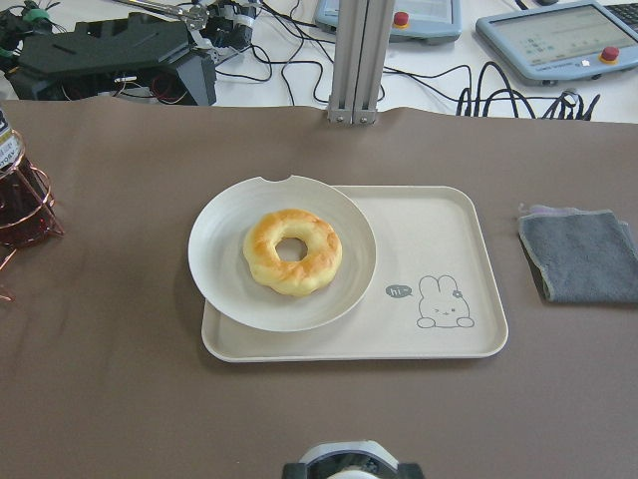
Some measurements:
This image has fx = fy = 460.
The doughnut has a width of 101 mm.
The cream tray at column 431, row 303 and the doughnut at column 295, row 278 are 148 mm apart.
